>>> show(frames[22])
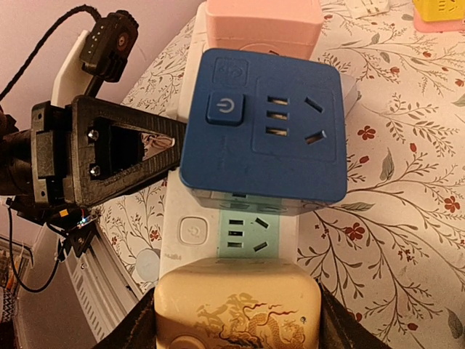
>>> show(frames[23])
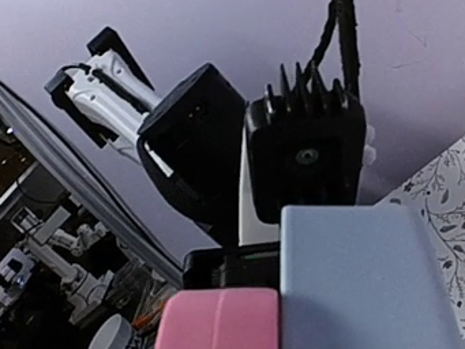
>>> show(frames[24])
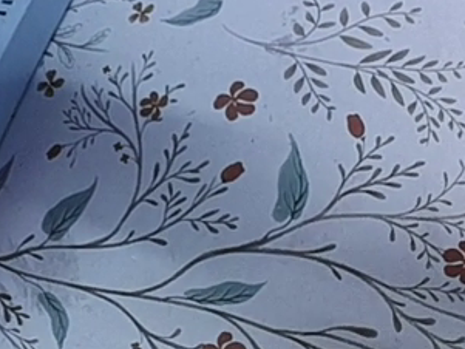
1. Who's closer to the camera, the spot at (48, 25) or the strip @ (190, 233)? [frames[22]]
It looks like the strip @ (190, 233) is nearer.
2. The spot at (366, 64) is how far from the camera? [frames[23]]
The depth is 65.1cm.
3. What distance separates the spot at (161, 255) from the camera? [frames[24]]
I'd estimate 19.7cm.
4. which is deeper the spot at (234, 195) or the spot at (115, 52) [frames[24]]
Farther: the spot at (115, 52)
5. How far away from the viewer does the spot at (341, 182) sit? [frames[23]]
Depth: 16.0cm.
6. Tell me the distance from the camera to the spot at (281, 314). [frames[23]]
Estimated at 6.7cm.
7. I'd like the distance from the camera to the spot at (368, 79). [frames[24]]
Looks like 19.5cm.
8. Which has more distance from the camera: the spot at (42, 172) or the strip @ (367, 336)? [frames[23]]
The spot at (42, 172) is farther.
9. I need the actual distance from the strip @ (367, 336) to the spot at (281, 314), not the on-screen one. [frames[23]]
The distance is about 1.3cm.
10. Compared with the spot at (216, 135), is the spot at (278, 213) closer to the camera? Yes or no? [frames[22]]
no
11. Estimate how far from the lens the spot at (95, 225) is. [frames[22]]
Around 38.4cm.
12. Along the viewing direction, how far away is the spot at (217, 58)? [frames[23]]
Depth: 66.6cm.
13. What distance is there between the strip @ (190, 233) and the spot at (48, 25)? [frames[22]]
~63.9cm
